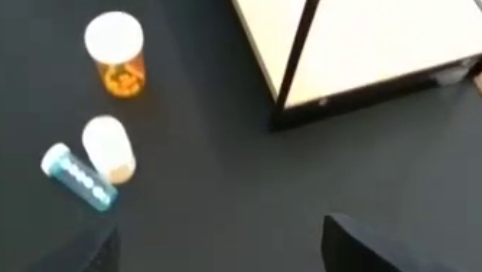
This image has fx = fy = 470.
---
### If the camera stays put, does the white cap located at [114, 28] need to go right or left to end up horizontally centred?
right

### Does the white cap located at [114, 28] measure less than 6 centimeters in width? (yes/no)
yes

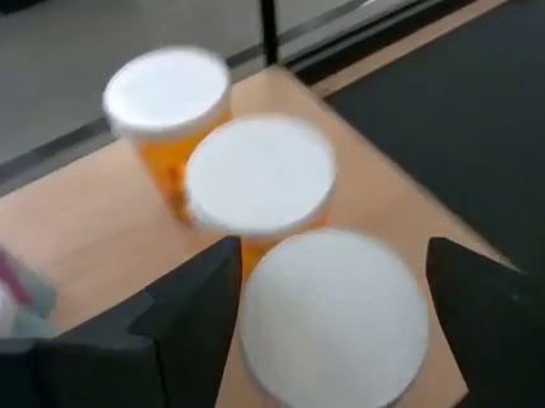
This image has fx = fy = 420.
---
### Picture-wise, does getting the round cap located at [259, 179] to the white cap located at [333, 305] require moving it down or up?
down

